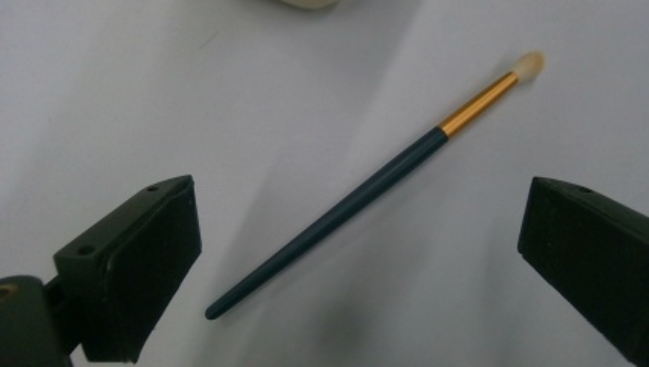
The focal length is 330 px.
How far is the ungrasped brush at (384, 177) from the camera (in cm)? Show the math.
Physical size ~ 16.5 cm
Edge pixels: (205, 314), (543, 56)
Apparent size = sqrt((543 - 205)**2 + (314 - 56)**2) = 425 px
Distance from the camera = focal length * physical size / apparent size = 330 * 16.5 / 425 = 12.8 cm
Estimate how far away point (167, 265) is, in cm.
7.7
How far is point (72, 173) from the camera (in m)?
0.14
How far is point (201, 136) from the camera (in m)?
0.14
